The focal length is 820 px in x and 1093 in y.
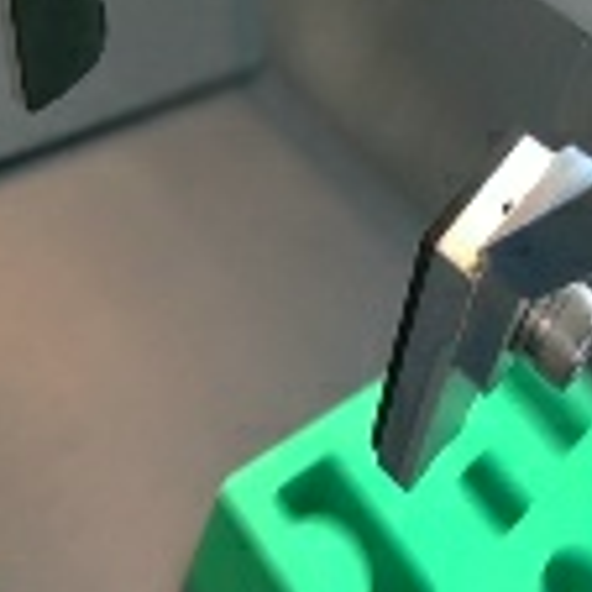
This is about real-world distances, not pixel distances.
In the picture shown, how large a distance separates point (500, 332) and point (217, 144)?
1.463ft

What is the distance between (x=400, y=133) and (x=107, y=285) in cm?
24.5

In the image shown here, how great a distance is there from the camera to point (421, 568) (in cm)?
33.0

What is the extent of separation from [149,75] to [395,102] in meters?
0.170

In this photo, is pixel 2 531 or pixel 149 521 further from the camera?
pixel 149 521

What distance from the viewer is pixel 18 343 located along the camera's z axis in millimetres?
377

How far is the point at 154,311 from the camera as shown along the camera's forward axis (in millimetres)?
430

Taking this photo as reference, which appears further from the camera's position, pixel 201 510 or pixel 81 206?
pixel 81 206

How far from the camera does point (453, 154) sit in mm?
573

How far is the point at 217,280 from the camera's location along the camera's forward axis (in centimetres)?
46.6

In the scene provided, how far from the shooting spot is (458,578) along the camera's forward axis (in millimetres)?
334

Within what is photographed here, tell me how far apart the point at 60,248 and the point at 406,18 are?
0.903 ft

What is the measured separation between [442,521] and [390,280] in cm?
19.9

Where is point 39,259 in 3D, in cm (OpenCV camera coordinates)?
(-13.4, -1.5, 41.7)

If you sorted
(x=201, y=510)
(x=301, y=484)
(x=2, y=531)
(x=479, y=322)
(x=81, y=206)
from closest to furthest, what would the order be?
1. (x=479, y=322)
2. (x=2, y=531)
3. (x=301, y=484)
4. (x=201, y=510)
5. (x=81, y=206)

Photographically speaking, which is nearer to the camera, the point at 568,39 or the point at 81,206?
the point at 81,206

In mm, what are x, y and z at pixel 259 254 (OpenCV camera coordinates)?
(-23, -18, 496)

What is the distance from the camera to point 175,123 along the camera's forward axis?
21.38 inches

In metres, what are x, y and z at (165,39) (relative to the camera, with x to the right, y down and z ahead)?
(-0.088, -0.128, 0.550)

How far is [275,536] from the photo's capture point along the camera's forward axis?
30.8 cm

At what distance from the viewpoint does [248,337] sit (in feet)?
1.473

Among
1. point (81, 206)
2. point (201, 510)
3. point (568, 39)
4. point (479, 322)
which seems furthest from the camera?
point (568, 39)
